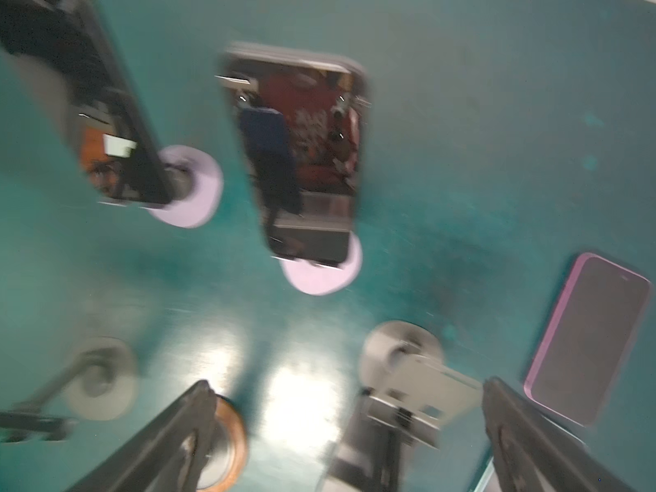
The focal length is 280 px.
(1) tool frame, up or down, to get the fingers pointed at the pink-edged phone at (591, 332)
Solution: down
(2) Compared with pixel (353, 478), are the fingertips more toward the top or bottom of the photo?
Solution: top
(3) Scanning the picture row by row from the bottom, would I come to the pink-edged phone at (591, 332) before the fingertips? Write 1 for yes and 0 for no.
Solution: 0
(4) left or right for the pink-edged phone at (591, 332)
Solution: right
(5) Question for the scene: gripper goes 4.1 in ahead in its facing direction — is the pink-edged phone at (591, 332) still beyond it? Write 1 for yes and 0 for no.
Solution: 1
